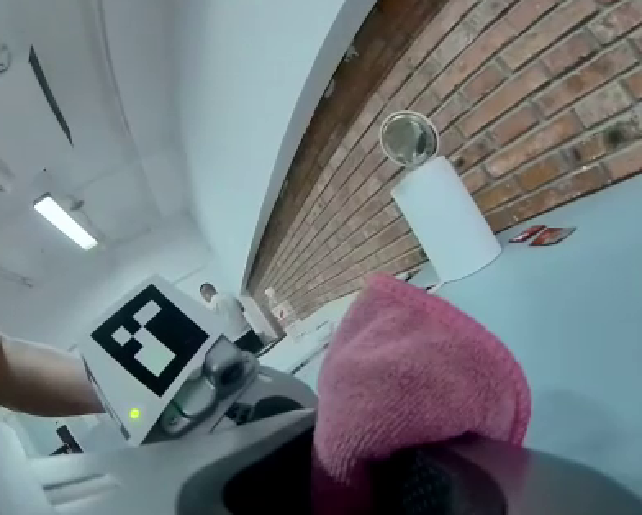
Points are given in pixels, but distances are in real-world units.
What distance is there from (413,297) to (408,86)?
717mm

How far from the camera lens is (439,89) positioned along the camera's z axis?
0.524 meters

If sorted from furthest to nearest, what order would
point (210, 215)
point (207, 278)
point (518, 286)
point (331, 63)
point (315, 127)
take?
1. point (207, 278)
2. point (210, 215)
3. point (315, 127)
4. point (331, 63)
5. point (518, 286)

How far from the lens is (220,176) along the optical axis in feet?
5.940

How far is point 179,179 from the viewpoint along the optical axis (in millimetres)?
3427

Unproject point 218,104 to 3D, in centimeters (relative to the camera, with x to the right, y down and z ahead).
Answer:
(-58.4, -86.9, 127.8)

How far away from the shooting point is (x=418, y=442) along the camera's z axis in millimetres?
63

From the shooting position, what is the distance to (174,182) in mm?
3418

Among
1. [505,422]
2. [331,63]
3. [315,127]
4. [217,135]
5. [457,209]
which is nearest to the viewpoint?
[505,422]

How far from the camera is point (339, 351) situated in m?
0.100

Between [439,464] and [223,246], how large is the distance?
3.144 metres

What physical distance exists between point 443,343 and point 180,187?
433.0 cm

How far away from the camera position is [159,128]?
2440mm

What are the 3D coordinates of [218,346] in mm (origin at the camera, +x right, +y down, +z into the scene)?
(-65, 54, 145)

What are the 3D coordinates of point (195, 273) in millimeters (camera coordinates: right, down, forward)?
(-2087, 221, 3939)

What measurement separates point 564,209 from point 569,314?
39.2 cm

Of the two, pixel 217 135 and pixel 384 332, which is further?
pixel 217 135

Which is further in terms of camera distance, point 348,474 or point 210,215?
point 210,215

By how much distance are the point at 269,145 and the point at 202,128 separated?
1.038m

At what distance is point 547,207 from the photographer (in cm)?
42.5

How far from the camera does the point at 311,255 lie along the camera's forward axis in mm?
1515

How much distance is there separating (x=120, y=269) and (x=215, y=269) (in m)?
1.654
